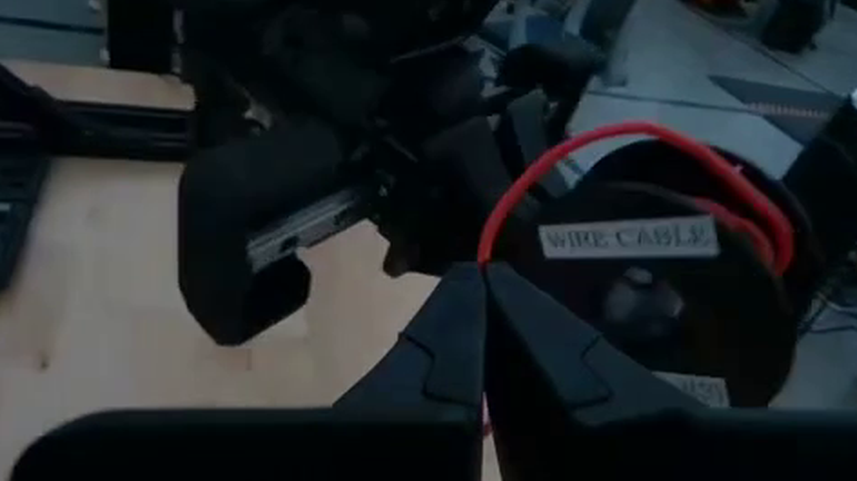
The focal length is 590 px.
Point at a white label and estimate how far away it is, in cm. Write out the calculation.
Position in the image: (623, 238)
Edge pixels: (540, 241), (718, 236)
Size in pixels = sqrt((718 - 540)**2 + (241 - 236)**2) = 178 px
Real size ~ 4.4 cm
Distance from the camera = focal length * real size / size in pixels = 590 * 4.4 / 178 = 14.6 cm
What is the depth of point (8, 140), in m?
0.529
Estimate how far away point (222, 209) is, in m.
0.141
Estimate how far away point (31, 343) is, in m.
0.397
